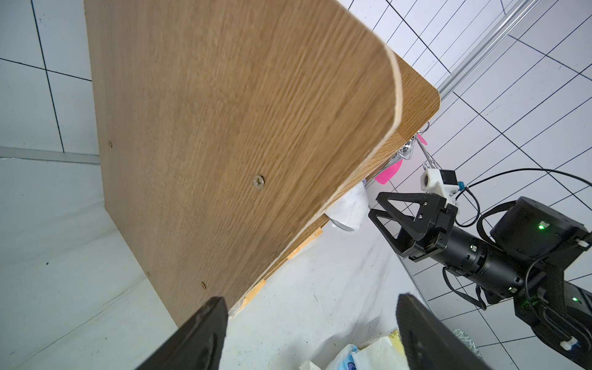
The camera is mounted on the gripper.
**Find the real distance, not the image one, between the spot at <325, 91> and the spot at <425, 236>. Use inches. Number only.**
9.5

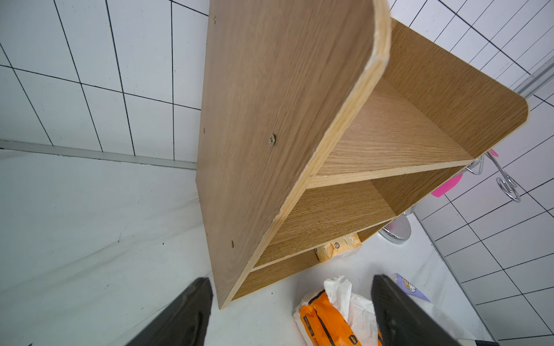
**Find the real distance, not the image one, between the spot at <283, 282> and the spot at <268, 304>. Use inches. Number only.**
1.9

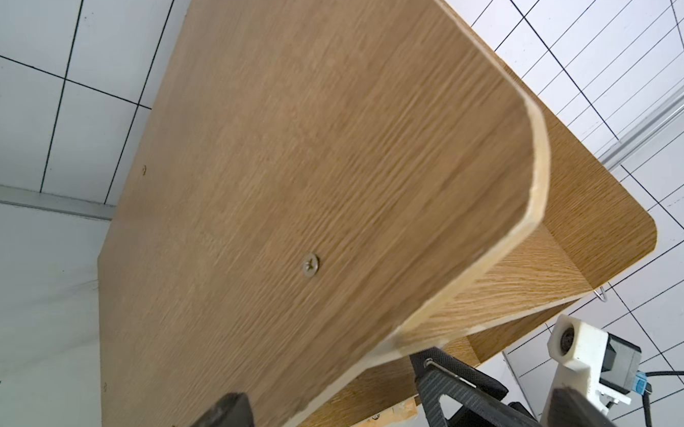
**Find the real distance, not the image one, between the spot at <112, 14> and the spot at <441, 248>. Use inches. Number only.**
15.1

